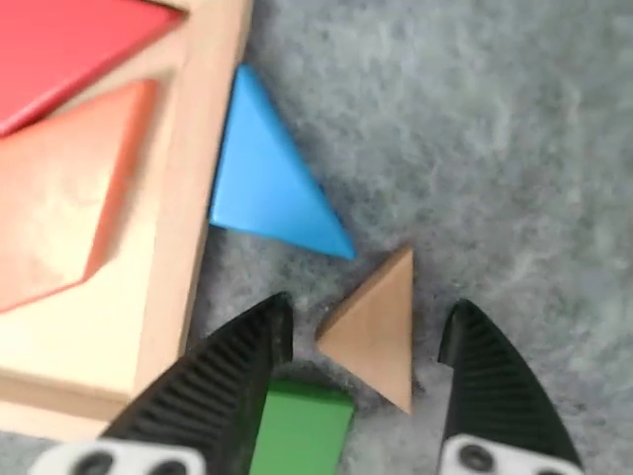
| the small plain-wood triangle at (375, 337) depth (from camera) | 110 mm |
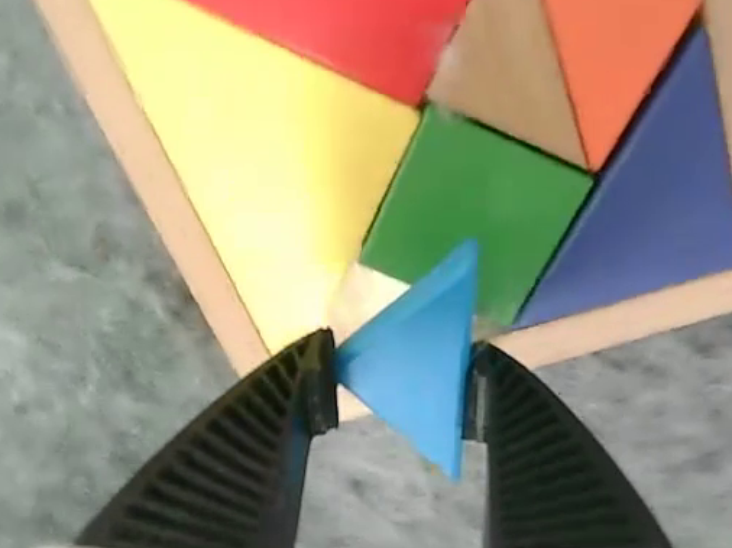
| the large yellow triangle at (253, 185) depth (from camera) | 140 mm |
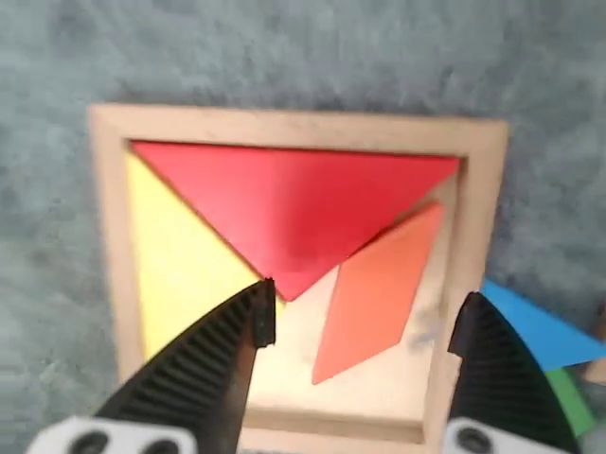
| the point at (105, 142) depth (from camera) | 136 mm |
